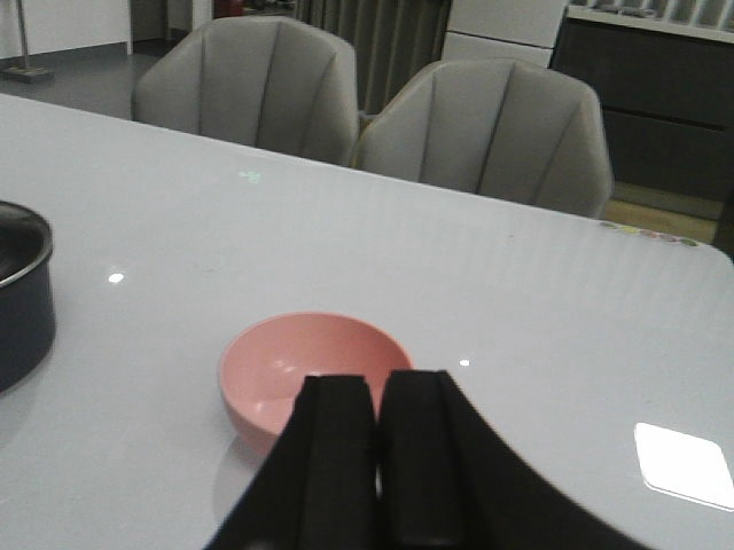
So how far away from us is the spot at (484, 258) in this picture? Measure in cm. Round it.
70 centimetres
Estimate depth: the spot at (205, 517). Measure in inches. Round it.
14 inches
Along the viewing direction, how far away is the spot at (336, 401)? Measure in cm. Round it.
10 centimetres
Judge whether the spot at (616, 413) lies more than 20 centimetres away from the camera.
Yes
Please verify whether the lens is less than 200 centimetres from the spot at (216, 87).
Yes
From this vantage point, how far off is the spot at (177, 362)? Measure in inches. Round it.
18 inches
